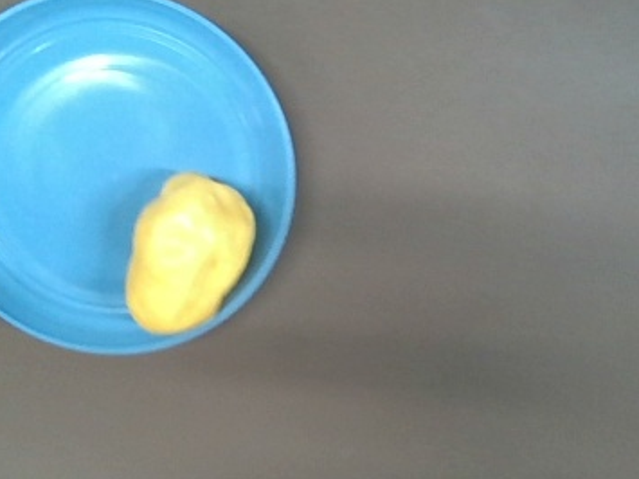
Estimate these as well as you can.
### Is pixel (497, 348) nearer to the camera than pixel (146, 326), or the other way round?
The nearer one is pixel (146, 326).

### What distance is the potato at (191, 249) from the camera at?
I'd estimate 35.2 centimeters.

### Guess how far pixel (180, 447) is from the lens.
Maybe 43.6 centimeters.

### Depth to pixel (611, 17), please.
Pixel (611, 17) sits about 41.6 centimeters away.

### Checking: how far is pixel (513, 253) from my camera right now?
Roughly 44.0 centimeters.

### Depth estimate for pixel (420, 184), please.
It's about 42.1 centimeters away.

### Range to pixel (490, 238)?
43.6 centimeters from the camera.

